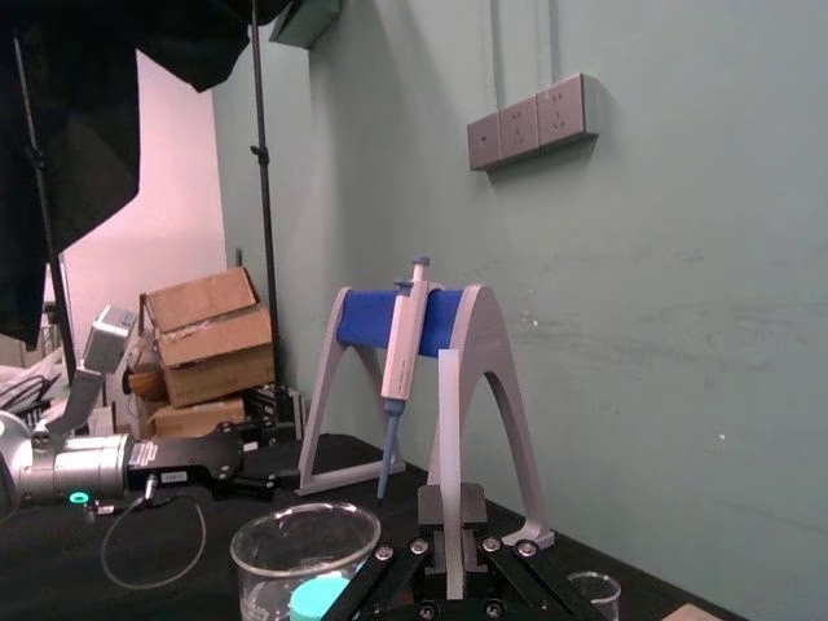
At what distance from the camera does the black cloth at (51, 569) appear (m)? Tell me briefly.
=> About 0.513m from the camera.
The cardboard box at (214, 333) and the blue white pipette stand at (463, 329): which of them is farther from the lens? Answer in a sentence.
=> That would be the cardboard box.
